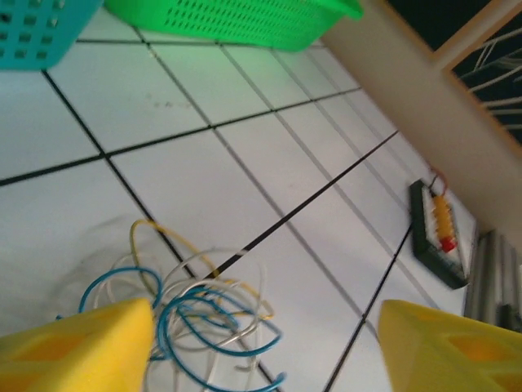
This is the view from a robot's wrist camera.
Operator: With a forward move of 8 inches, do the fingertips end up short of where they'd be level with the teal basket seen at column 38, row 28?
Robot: No
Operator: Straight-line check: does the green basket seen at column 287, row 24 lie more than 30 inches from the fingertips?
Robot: No
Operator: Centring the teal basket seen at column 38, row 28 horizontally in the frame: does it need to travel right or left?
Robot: Right
